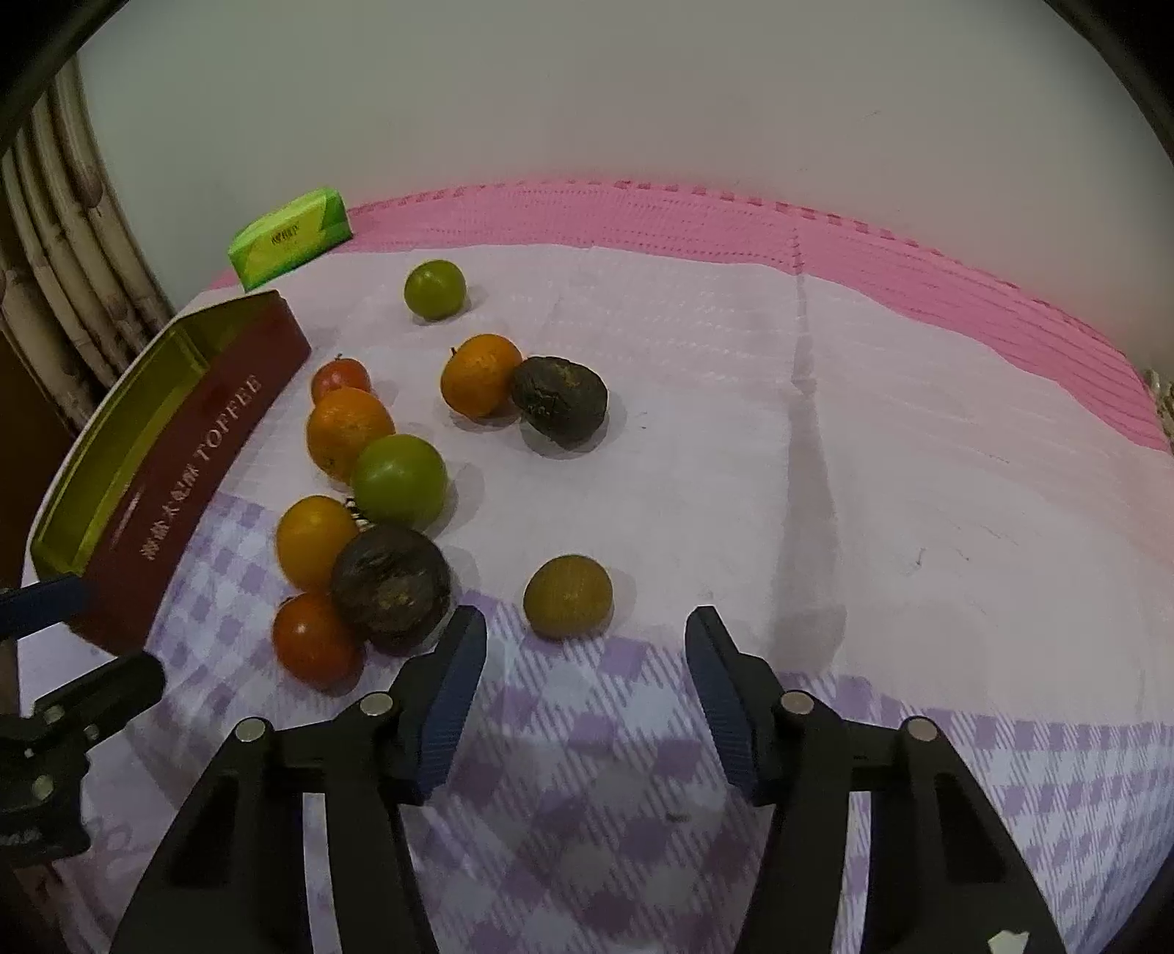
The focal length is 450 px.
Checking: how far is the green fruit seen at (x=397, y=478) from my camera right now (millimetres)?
141 millimetres

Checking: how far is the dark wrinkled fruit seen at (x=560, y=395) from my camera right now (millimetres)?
157 millimetres

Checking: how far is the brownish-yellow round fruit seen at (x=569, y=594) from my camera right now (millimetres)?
123 millimetres

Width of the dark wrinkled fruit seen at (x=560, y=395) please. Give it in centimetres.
3.8 centimetres

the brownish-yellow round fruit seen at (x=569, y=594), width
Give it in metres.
0.027 metres

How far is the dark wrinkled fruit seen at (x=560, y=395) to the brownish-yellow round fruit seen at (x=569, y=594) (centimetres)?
7.1 centimetres

